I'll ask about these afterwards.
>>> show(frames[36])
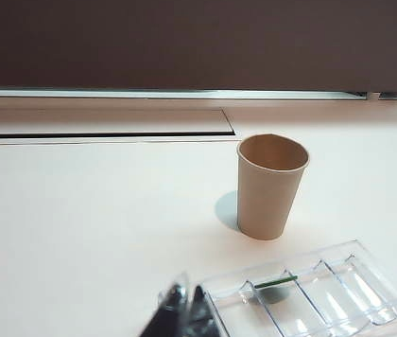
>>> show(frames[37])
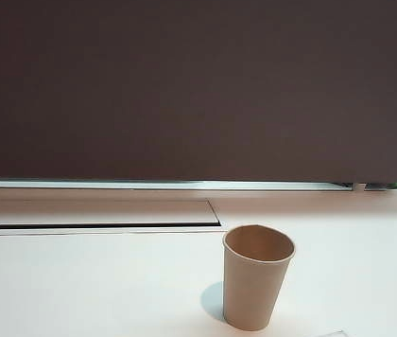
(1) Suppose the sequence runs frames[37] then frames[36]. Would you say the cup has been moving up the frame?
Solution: yes
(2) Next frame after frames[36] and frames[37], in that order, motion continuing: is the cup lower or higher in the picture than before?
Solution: lower
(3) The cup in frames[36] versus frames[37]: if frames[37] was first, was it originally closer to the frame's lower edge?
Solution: yes
